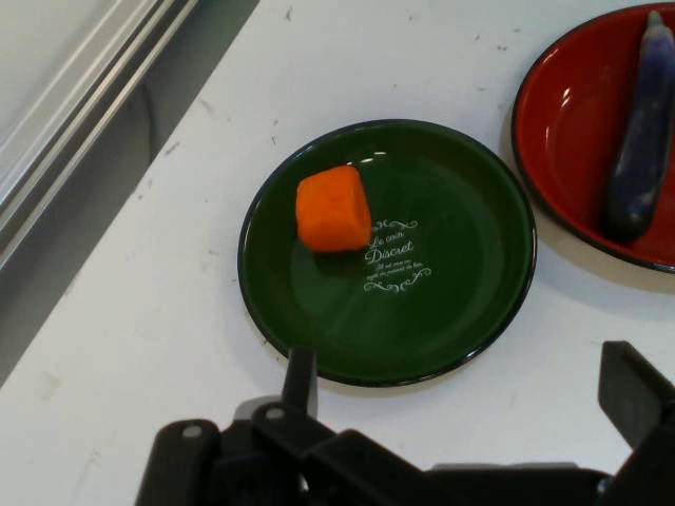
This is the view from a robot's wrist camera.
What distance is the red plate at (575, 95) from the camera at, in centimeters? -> 53.9 centimeters
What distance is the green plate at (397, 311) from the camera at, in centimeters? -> 48.2 centimeters
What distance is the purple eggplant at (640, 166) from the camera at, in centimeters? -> 45.7 centimeters
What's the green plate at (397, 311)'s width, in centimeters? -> 22.3 centimeters
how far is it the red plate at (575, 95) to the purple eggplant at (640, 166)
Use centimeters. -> 10.9 centimeters
